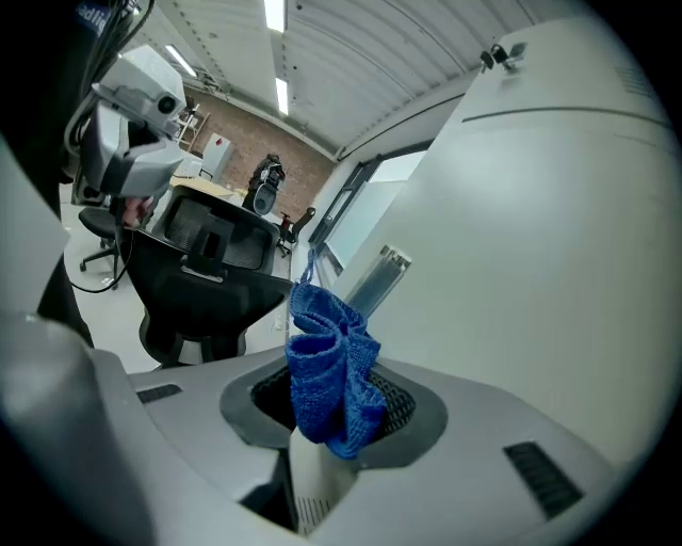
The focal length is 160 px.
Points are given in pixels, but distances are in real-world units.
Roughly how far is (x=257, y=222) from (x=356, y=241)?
5.633 feet

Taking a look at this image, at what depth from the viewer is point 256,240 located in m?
0.371

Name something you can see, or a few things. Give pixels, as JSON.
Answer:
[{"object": "locker door", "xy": [533, 235]}, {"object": "cloth", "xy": [330, 367]}]

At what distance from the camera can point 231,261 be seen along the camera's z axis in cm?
34.2

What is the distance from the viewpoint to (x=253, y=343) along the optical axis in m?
1.225

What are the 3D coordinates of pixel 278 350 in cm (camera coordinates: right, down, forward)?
(-3.4, 4.6, 8.2)

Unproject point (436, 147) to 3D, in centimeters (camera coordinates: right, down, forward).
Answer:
(11.3, -14.0, 14.4)

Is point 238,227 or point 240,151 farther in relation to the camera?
point 240,151

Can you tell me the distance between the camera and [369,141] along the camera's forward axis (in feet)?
7.295

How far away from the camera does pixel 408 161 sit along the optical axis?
5.607ft

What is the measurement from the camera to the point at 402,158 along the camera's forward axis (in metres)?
1.880

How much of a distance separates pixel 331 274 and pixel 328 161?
311.1cm

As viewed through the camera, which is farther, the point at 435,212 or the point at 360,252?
the point at 360,252

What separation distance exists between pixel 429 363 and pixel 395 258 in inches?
3.33

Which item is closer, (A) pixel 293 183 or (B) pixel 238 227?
(B) pixel 238 227

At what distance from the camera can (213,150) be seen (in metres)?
2.633

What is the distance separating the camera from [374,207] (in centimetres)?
195.5

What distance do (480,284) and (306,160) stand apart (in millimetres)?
4519
